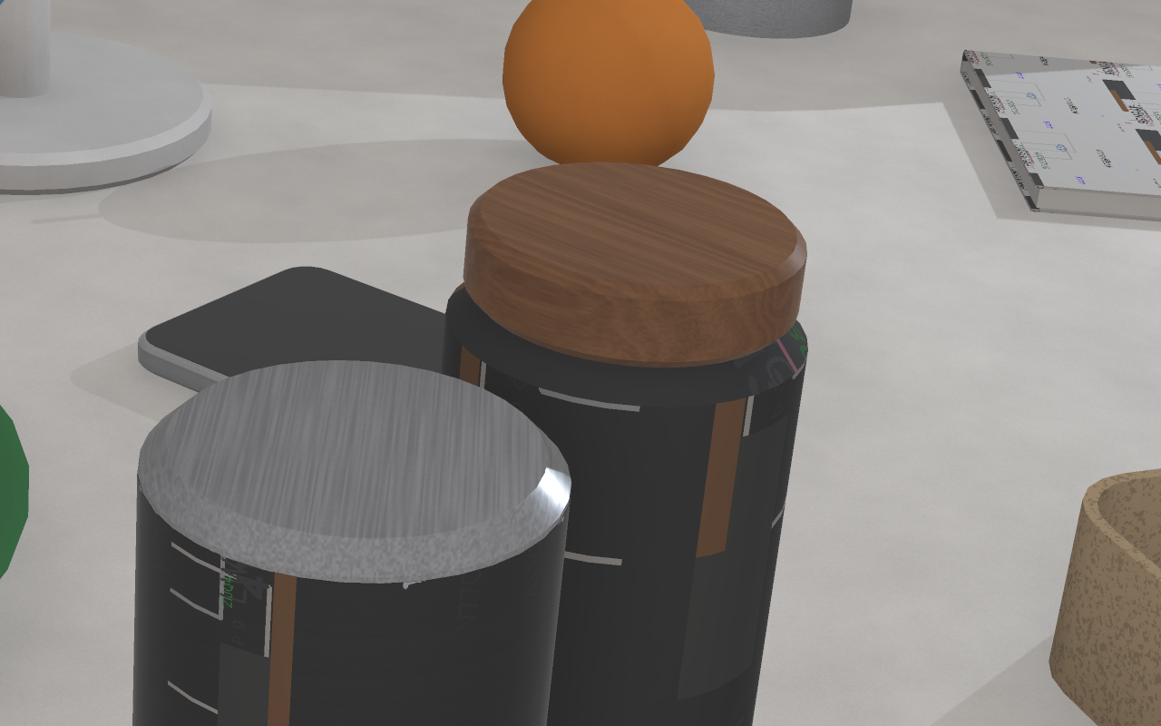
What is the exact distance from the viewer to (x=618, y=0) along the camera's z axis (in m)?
0.79

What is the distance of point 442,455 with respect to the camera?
1.212 ft

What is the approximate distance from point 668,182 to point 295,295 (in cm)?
27.2

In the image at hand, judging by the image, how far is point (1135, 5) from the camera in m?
1.08

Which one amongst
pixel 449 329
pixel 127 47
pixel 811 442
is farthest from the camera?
pixel 127 47

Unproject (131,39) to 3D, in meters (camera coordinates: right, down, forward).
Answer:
(-0.168, -0.121, 0.906)

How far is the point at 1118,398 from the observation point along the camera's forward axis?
0.70 meters

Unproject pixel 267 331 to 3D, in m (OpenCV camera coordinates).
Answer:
(-0.086, -0.009, 0.669)

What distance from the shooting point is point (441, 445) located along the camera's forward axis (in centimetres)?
37.2

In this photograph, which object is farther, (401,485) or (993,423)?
(993,423)

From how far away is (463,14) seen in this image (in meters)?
0.97

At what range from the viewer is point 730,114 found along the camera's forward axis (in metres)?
0.89

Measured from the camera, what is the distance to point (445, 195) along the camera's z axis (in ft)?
2.61

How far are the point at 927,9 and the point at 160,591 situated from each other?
73.7 centimetres

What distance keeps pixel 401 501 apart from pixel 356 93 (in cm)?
53.7

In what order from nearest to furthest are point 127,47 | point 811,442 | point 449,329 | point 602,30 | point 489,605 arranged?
1. point 489,605
2. point 449,329
3. point 811,442
4. point 602,30
5. point 127,47

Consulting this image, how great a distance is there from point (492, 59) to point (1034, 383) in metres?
0.30

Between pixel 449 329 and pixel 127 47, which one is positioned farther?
pixel 127 47

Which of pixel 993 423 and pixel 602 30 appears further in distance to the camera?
pixel 602 30

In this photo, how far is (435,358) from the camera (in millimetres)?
664

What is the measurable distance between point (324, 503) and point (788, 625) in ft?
0.78

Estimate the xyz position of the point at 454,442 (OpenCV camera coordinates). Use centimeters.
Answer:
(-1.9, 1.2, 37.3)

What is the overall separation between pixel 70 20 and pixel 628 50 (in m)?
0.25
